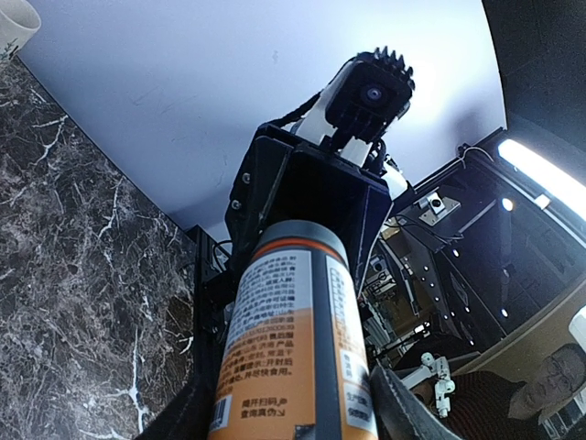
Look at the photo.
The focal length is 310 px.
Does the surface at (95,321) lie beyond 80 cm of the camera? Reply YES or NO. NO
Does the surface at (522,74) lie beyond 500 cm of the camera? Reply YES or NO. NO
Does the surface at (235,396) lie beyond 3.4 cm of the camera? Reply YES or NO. YES
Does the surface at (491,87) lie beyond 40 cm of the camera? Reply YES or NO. YES
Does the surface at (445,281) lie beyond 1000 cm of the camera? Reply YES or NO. NO
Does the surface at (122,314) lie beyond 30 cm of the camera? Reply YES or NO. YES
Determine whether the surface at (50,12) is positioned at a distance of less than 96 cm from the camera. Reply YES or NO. YES
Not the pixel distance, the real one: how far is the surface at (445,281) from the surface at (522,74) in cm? 488.8 cm
